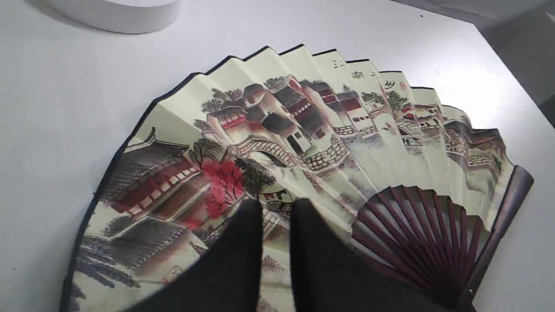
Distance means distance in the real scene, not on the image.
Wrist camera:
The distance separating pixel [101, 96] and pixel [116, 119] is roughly 24 mm.
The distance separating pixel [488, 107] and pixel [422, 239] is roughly 364 mm.
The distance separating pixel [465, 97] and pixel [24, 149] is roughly 586 mm.
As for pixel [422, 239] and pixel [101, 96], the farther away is pixel [422, 239].
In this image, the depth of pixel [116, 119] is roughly 308 mm.
